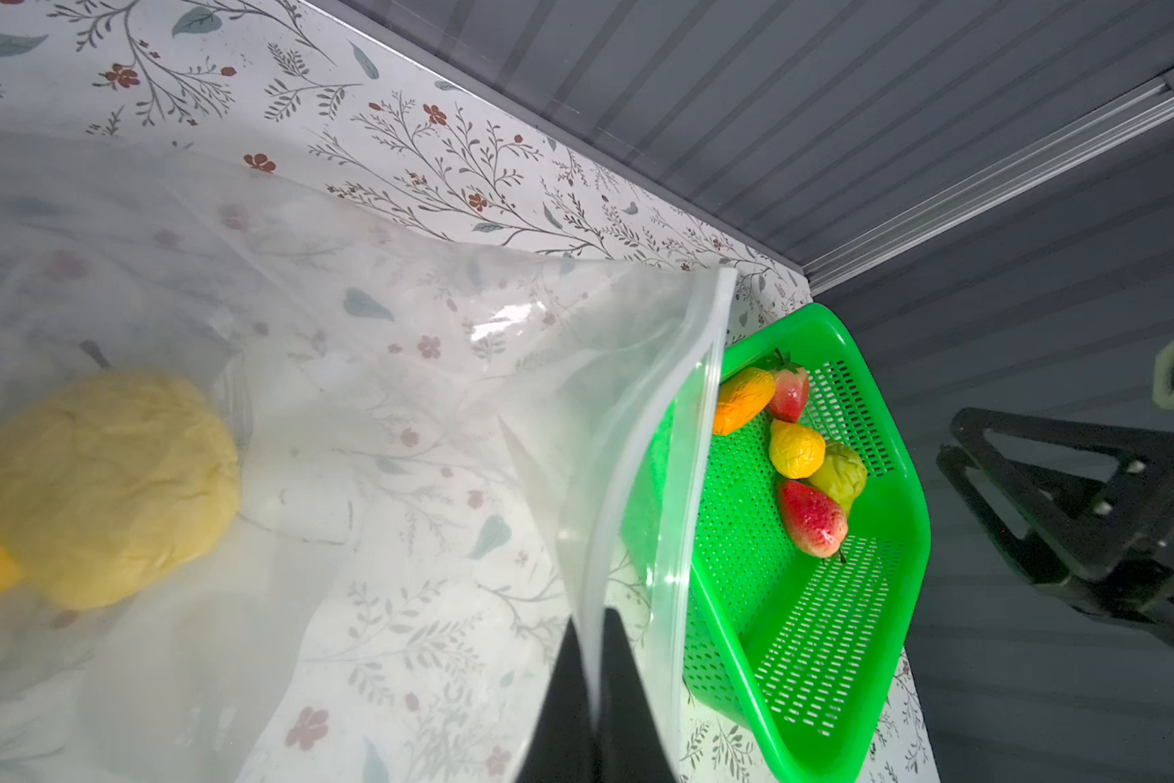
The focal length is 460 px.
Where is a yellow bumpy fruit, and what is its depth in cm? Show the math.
Location: (112, 487)
Endpoints: (58, 390), (166, 575)
Size in the image = √((166 − 58)² + (575 − 390)²) = 214 px
Physical size ≈ 7.8 cm
Depth = focal length × physical size ÷ size in the image = 460 × 7.8 ÷ 214 = 16.8 cm
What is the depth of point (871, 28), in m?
0.432
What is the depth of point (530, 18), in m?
0.405
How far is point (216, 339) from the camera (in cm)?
24.3
